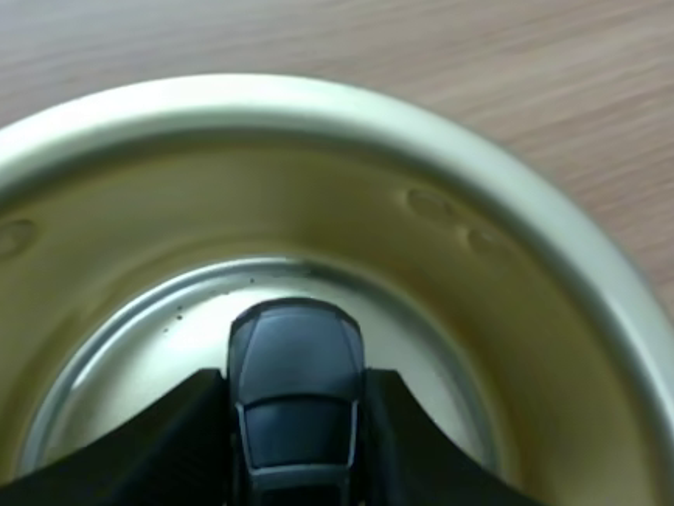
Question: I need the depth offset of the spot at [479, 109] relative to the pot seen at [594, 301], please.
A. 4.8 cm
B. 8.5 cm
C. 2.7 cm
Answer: B

